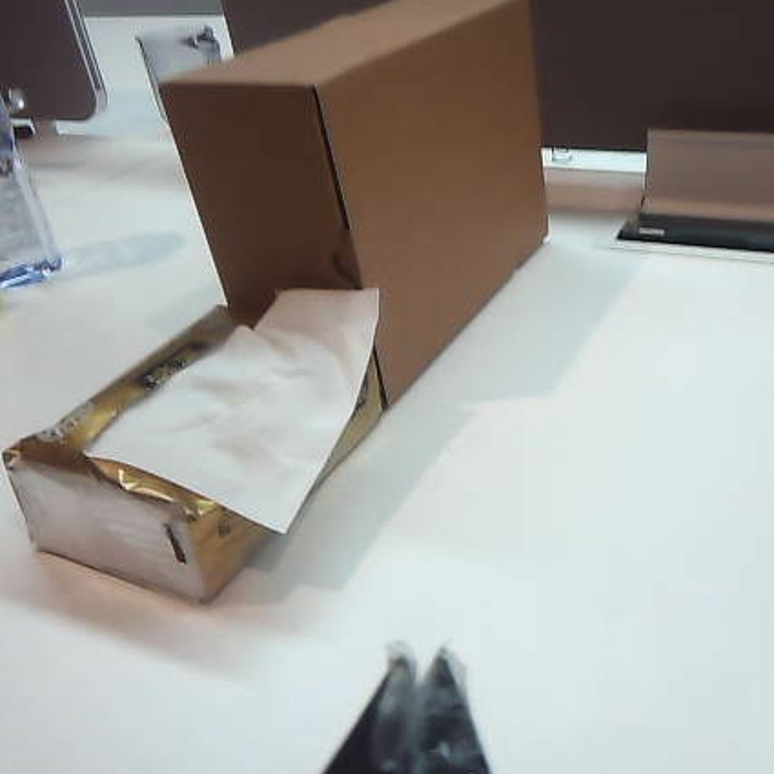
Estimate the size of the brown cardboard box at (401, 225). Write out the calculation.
Physical span ≈ 19.4 cm
Endpoints: (335, 21), (442, 348)
Span in pixels = √((442 − 335)² + (348 − 21)²) = 344 px
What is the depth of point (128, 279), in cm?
61.4
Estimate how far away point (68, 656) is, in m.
0.317
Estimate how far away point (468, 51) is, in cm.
47.0
